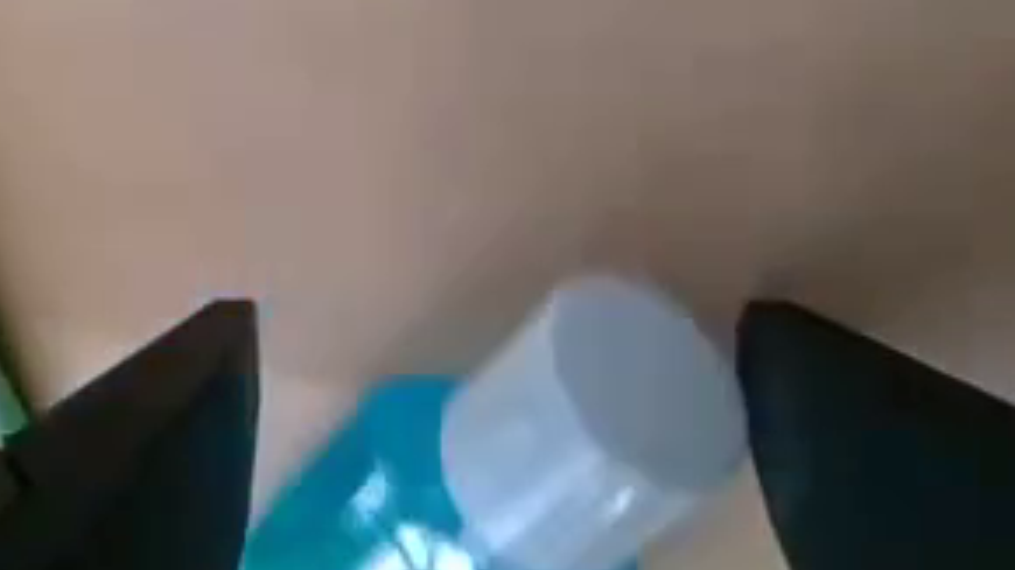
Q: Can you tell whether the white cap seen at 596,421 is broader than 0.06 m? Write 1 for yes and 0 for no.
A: 0
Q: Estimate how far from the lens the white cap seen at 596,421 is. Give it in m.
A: About 0.096 m.
